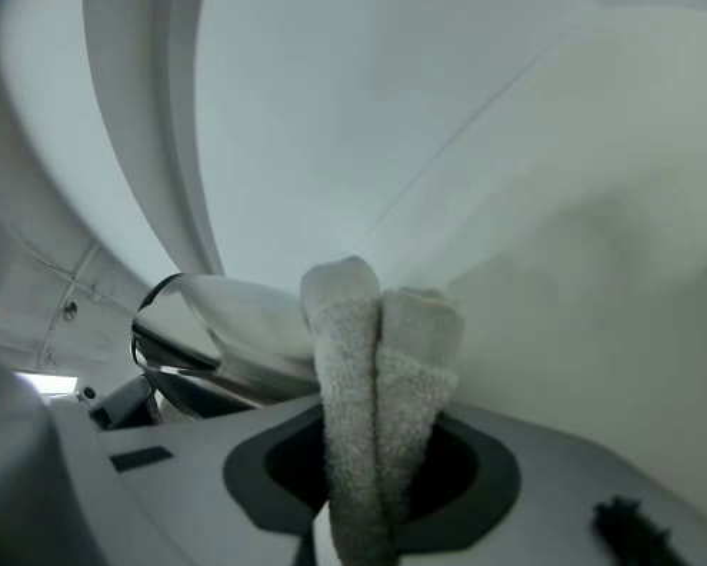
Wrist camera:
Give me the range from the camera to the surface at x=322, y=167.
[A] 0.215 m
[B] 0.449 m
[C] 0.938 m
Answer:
[B]
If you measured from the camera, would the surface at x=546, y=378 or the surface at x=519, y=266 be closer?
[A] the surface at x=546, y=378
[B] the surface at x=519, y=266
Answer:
[A]
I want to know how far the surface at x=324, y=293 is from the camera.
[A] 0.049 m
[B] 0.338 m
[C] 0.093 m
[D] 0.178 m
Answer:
[C]
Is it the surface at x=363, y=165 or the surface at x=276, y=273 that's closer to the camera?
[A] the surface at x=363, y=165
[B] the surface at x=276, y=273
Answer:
[A]
